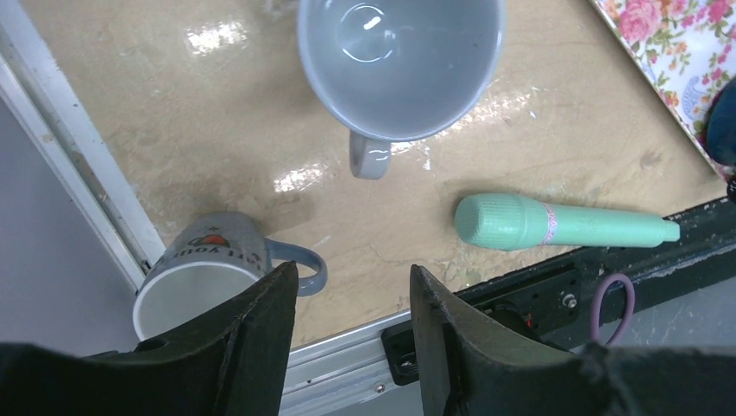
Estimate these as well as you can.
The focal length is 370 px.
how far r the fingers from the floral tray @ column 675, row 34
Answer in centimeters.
My estimate: 31.1 centimeters.

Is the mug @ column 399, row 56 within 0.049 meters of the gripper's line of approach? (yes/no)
Yes

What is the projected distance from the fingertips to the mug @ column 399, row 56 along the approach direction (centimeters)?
About 12.7 centimeters, forward only.

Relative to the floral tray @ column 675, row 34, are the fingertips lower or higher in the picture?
In the picture, the fingertips appear lower than the floral tray @ column 675, row 34.

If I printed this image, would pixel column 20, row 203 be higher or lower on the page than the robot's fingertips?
Pixel column 20, row 203 is higher in the image.

